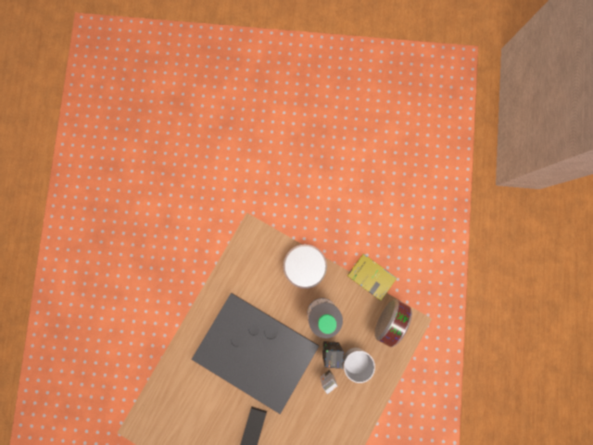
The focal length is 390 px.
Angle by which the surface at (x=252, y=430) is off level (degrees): 0 deg
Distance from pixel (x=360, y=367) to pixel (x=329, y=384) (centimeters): 8.9 centimetres
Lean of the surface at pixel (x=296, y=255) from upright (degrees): 89 deg
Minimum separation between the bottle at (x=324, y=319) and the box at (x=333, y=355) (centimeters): 2.4 centimetres
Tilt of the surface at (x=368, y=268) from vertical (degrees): 90 deg
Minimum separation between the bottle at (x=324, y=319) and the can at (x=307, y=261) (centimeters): 2.7 centimetres
